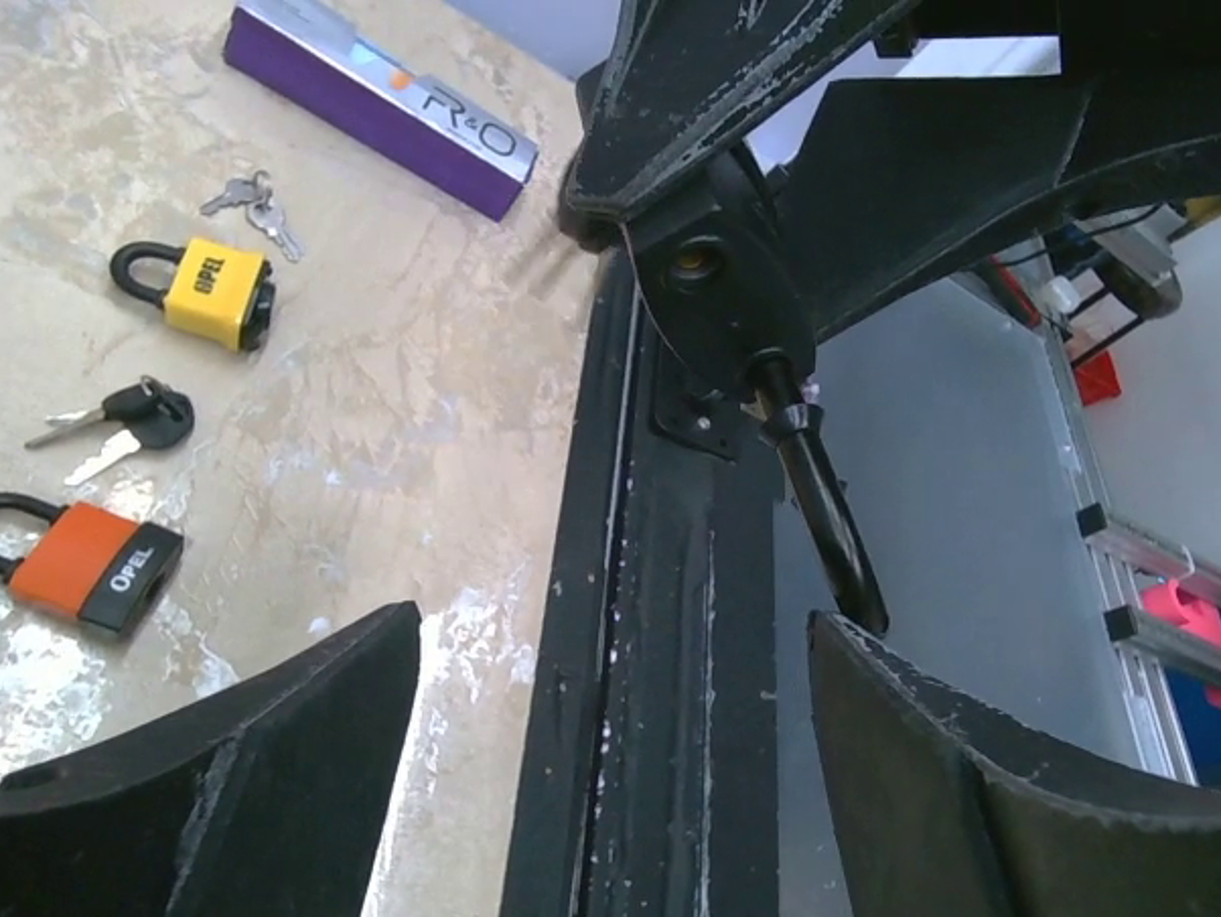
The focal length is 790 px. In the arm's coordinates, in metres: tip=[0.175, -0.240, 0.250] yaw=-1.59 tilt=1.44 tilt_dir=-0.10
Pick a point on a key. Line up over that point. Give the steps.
Key: pixel (264, 214)
Spot straight below the gripper: (340, 828)
Offset right in the image ~ -0.107 m
Offset up in the image ~ 0.311 m
Image right, in the arm's axes = (cos(yaw), sin(yaw)) = (cos(-1.59), sin(-1.59)) = (-0.019, -1.000)
Image up, in the arm's axes = (-sin(yaw), cos(yaw)) = (1.000, -0.019)
Move = offset right * image right + offset up * image up = -0.107 * (-0.019, -1.000) + 0.311 * (1.000, -0.019) = (0.313, 0.101) m
Goal = tip + move = (0.175, -0.240) + (0.313, 0.101) = (0.488, -0.139) m
Length of the move = sqrt(0.313**2 + 0.101**2) = 0.329 m
Lined up already (within 0.02 m)? 0.329 >= 0.02, so no
